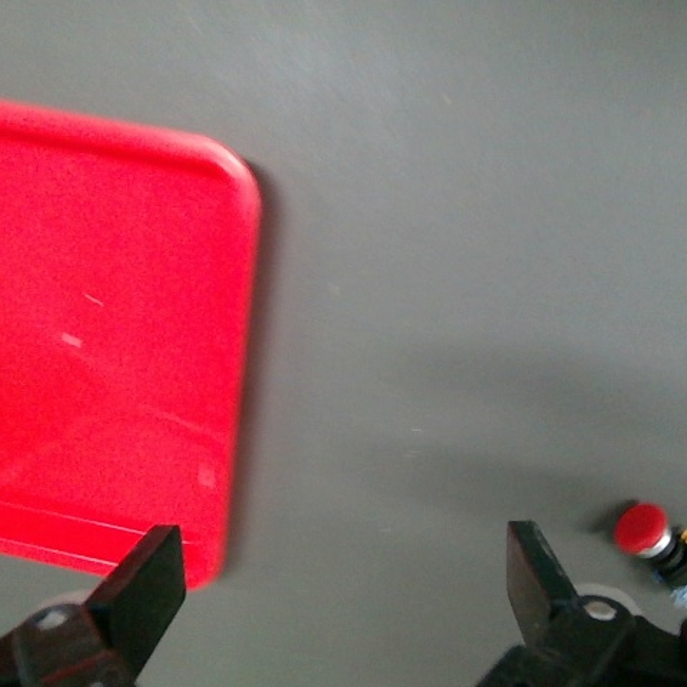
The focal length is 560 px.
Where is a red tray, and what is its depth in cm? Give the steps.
Pixel: (65, 328)
Endpoints: (47, 563), (94, 119)
Apparent size = sqrt((94 - 47)^2 + (563 - 119)^2) = 446 px
Real size ≈ 33.4 cm
Depth = focal length * real size / apparent size = 560 * 33.4 / 446 = 41.9 cm
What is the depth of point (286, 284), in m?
0.385
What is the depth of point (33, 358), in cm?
41.7
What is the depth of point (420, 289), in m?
0.377
